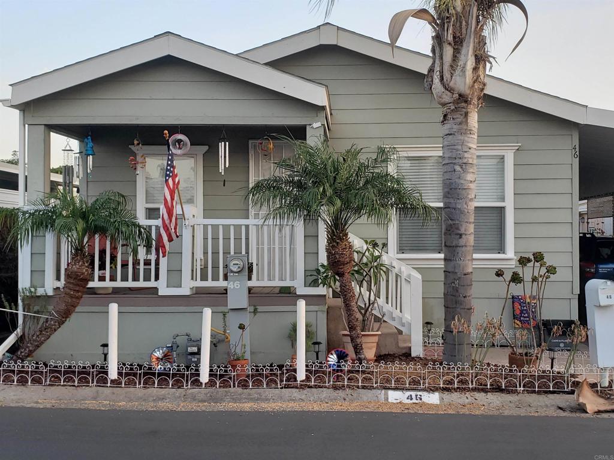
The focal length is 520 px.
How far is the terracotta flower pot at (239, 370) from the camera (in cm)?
584.8
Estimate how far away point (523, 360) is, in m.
5.88
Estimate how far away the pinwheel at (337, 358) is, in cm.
612.9
